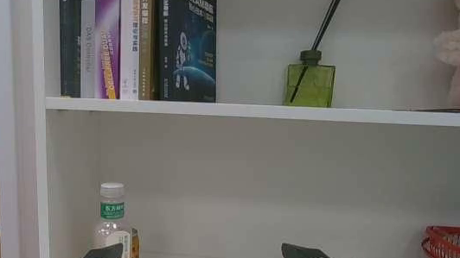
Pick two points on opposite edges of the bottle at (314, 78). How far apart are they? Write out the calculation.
Actual span ≈ 9.1 cm
Edges: (287, 76), (334, 81)
Span in pixels = √((334 - 287)² + (81 - 76)²) = 47 px
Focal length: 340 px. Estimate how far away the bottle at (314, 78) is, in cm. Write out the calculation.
Depth = focal length × actual span / span in pixels = 340 × 9.1 / 47 = 65.8 cm
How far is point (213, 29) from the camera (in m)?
0.68
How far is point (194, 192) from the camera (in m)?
0.77
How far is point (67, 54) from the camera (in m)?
0.57
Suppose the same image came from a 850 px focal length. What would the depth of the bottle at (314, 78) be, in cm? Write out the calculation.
Depth = focal length × actual span / span in pixels = 850 × 9.1 / 47 = 164.6 cm
